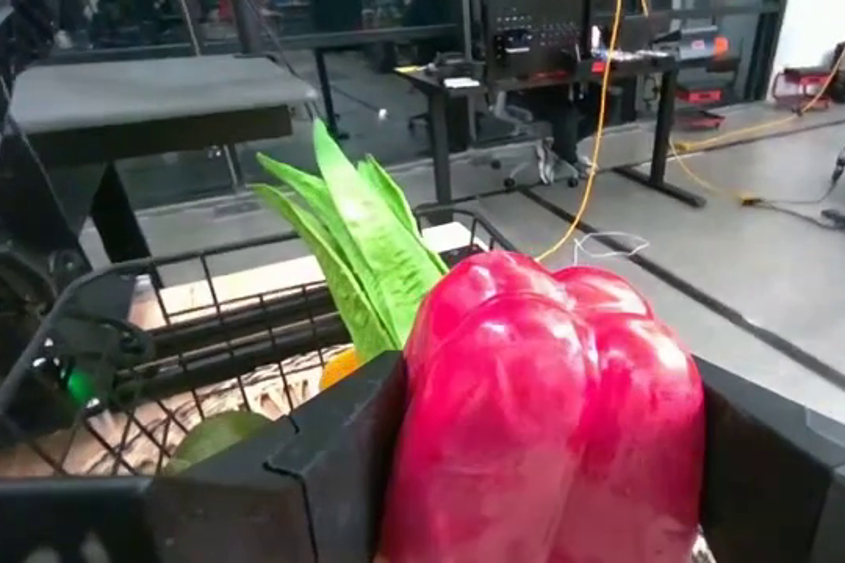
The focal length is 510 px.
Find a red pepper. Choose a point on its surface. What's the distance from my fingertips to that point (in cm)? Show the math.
Where the fingertips would meet: at (538, 367), depth ≈ 10.9 cm
Red pepper: at (550, 415), depth ≈ 7.3 cm
Forward = object depth − fingertip depth = 7.3 − 10.9 = -3.6 cm
Right of the fingertips ≈ -0.2 cm
Down from the fingertips ≈ 0.1 cm
Straight-line distance = √(forward² + right² + down²) = √((-3.6)² + (-0.2)² + 0.1²) = 3.6 cm
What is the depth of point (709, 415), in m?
0.08
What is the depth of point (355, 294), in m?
0.24
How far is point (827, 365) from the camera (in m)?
1.68
